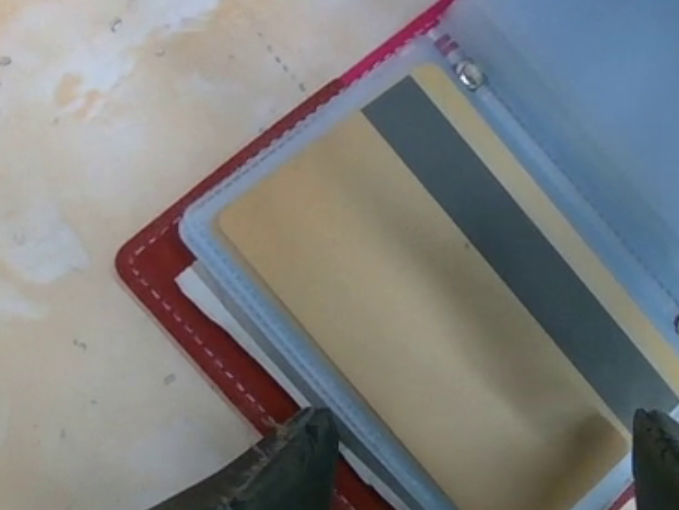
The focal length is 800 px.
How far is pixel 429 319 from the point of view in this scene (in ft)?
0.496

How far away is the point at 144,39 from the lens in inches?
6.77

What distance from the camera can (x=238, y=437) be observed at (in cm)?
15.7

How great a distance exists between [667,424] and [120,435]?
0.101m

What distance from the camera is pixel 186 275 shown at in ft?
0.521

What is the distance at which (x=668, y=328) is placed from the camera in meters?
0.155

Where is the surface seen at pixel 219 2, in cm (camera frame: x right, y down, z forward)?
(-2.3, -5.1, 17.4)

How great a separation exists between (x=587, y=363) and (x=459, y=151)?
49mm

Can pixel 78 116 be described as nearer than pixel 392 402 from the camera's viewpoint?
No

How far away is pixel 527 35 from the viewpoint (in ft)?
0.550

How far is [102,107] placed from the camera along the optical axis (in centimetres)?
16.9

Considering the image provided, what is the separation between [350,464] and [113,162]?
0.245 ft

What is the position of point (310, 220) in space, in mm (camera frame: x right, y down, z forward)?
(-5, -6, 155)

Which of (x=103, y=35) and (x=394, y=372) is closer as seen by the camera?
(x=394, y=372)

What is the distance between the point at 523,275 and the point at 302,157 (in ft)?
0.158

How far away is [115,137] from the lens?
168mm

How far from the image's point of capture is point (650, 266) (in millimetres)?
159

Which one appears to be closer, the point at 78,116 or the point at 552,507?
the point at 552,507

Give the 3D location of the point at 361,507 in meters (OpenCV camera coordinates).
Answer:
(0.004, 0.049, 0.153)

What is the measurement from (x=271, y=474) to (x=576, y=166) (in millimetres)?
92

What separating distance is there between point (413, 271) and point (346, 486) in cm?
4.4
